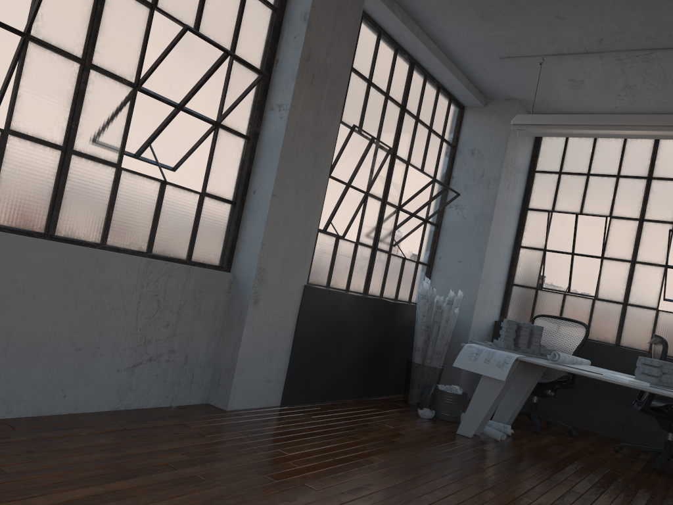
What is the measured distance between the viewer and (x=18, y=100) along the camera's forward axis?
8.93 feet

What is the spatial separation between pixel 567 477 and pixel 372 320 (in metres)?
1.97

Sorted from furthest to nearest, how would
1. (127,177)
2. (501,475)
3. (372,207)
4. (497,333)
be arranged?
(497,333) → (372,207) → (501,475) → (127,177)

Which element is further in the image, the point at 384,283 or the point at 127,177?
the point at 384,283

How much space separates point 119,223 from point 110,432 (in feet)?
3.70

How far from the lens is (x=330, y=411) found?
14.5 feet

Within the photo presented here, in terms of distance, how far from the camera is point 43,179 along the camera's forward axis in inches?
113

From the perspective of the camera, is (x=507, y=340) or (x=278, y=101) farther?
(x=507, y=340)

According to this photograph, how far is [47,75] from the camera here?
2812 millimetres

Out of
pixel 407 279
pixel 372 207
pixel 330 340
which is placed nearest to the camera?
pixel 330 340

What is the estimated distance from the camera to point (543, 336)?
5888 mm

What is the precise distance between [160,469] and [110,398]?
2.84 ft

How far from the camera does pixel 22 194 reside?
110 inches

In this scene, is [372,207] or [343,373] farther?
[372,207]

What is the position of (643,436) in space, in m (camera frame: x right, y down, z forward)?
(3.02, 1.65, 5.72)

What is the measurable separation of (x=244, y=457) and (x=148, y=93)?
205cm

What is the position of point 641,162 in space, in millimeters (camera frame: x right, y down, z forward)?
(3249, -1128, 6200)

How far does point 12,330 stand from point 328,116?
8.14 ft

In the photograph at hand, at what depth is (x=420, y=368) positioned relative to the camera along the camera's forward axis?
17.5 feet

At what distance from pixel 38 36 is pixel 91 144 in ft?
1.81

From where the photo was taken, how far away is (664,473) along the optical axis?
4.65 meters

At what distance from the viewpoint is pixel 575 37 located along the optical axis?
15.2 feet

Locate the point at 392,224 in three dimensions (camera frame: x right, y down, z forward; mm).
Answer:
(548, -431, 5680)
